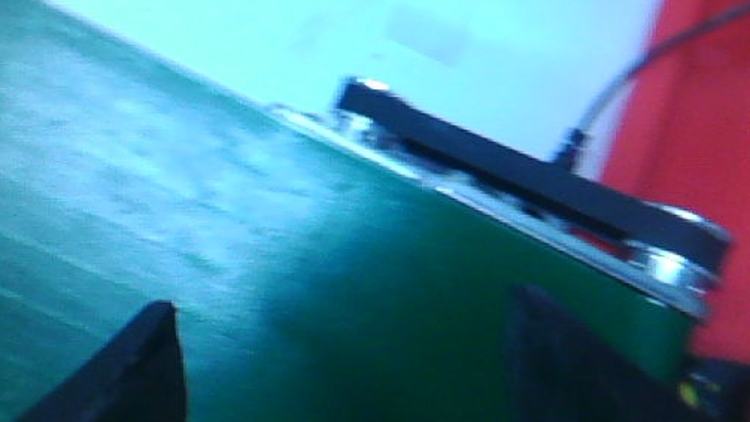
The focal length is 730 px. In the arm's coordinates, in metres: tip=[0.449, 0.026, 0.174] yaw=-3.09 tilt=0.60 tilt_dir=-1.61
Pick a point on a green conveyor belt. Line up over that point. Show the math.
Green conveyor belt: at (58, 182)
Going straight down, the gripper lands at: (337, 342)
Gap right in the picture ~ -0.075 m
Gap up in the picture ~ 0.044 m
Picture right, in the arm's axes = (cos(yaw), sin(yaw)) = (cos(-3.09), sin(-3.09)) = (-0.999, -0.052)
Picture up, in the arm's axes = (-sin(yaw), cos(yaw)) = (0.052, -0.999)
Move = gap right * picture right + gap up * picture up = -0.075 * (-0.999, -0.052) + 0.044 * (0.052, -0.999) = (0.077, -0.040) m
Goal = tip + move = (0.449, 0.026) + (0.077, -0.040) = (0.526, -0.014) m
Length of the move = sqrt(0.077**2 + (-0.040)**2) = 0.087 m
Lined up already (within 0.02 m)? 0.087 >= 0.02, so no
